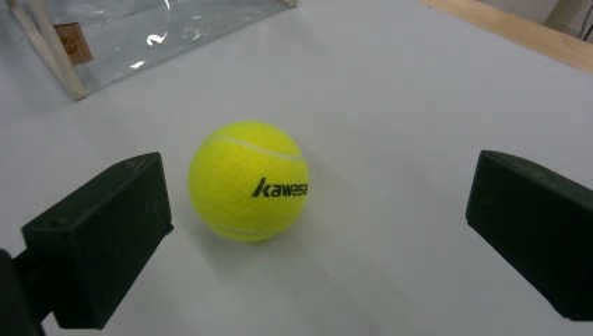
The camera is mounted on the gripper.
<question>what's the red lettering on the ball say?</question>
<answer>the lettering is black, and the visible part reads "kawasa"</answer>
<question>Give me the difference in range between point (200, 35) and the ball at (248, 181), the first being farther.</question>
<answer>Approximately 6.9 inches.</answer>
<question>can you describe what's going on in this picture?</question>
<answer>a yellow-green tennis ball sits on a plain pale surface, with a dark gripper jaw on either side of the view. behind it at the top left is part of something clear and plastic with cream edging and a small brown tag. a strip of light wood runs along the top right corner.</answer>
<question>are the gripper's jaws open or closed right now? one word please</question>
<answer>open</answer>
